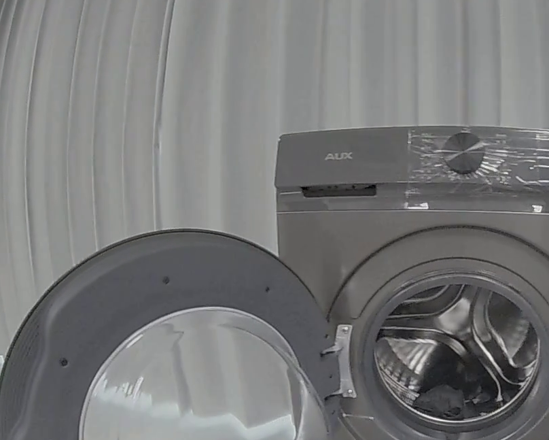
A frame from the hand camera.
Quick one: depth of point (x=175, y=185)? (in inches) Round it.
approximately 48 in
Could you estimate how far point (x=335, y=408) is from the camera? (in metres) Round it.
approximately 0.51 m
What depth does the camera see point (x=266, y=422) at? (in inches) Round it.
approximately 16 in
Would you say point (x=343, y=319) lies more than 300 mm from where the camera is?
yes
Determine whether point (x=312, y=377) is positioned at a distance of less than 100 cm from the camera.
yes
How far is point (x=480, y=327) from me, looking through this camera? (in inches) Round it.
approximately 27 in
